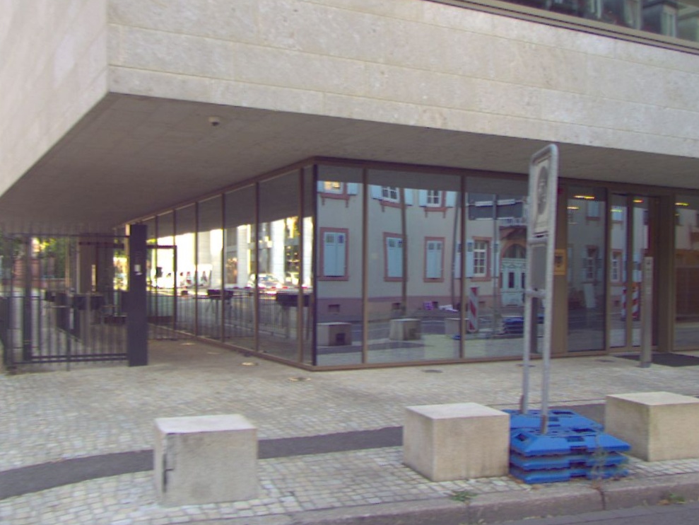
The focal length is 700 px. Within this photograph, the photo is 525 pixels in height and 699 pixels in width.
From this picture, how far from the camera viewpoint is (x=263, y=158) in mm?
10324

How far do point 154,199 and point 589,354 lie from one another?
31.4 feet

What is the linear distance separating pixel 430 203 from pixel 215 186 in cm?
1777

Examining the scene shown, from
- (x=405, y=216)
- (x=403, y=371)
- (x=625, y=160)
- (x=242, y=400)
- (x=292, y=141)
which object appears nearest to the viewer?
(x=242, y=400)

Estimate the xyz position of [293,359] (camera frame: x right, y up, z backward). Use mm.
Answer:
(-841, -1397, -10408)

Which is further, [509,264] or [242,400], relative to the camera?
[509,264]

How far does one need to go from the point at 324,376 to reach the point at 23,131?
6350 mm

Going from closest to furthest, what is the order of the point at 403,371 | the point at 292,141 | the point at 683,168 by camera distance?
the point at 292,141, the point at 403,371, the point at 683,168

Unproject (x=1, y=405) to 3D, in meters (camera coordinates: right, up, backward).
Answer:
(-3.83, -1.51, -7.31)

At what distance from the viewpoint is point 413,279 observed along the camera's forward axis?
2974 centimetres

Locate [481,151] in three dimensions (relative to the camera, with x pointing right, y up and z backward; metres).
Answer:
(1.82, 1.49, -10.16)

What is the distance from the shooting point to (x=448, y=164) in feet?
36.0

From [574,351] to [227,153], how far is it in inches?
261

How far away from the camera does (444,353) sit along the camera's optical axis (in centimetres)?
1233

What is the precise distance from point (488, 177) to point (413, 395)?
224 inches

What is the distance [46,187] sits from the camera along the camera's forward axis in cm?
1334

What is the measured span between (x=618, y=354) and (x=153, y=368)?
7791 mm

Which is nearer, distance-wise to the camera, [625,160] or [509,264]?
[625,160]

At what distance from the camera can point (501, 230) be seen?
32808 millimetres

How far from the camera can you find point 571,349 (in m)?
13.5

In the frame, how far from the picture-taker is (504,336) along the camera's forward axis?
17.0 metres

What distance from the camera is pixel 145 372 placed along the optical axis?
9.52m

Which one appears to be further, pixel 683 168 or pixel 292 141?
pixel 683 168
